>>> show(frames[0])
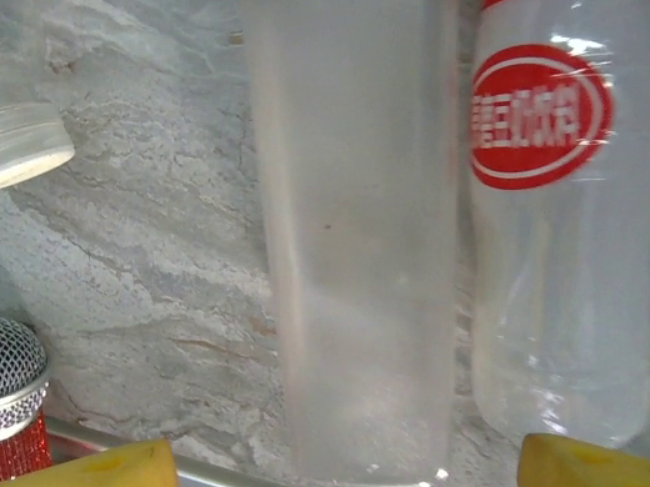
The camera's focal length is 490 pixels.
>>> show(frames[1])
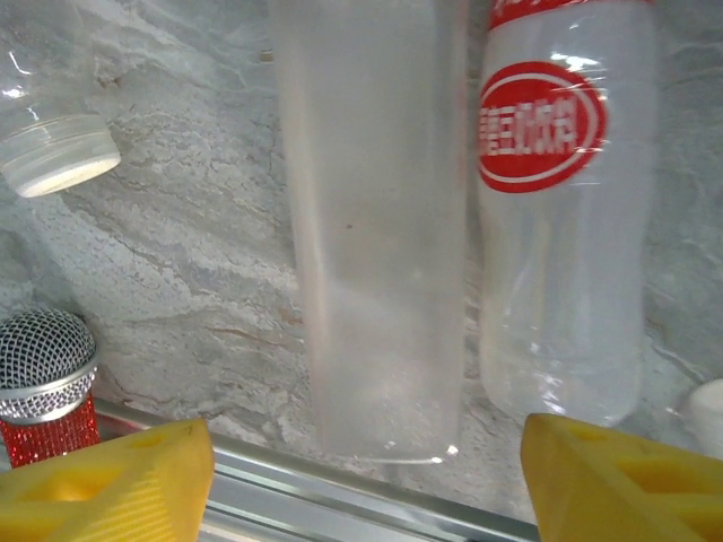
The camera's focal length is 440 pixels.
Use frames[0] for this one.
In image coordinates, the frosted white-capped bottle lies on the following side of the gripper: right.
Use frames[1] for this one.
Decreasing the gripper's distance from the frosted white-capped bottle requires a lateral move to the right.
